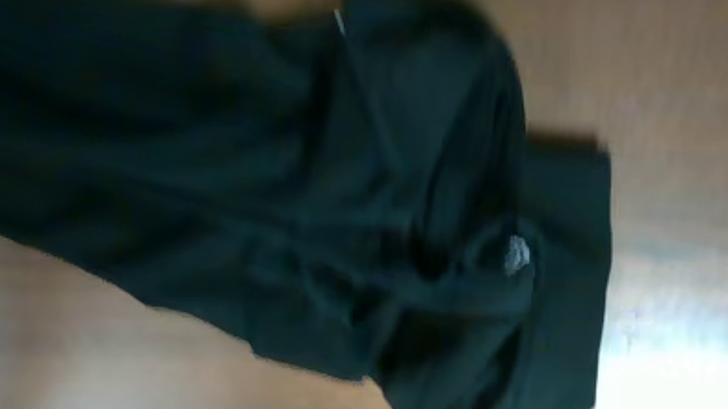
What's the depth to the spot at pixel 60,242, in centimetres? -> ~38.3 cm.
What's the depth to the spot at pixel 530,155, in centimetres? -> ~34.7 cm.
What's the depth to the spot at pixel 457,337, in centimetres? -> ~34.4 cm.
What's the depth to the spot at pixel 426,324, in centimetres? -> ~35.3 cm.
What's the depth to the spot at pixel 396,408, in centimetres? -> ~36.4 cm.
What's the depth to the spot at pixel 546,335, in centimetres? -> ~35.1 cm.
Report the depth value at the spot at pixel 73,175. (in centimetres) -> ~37.4 cm.
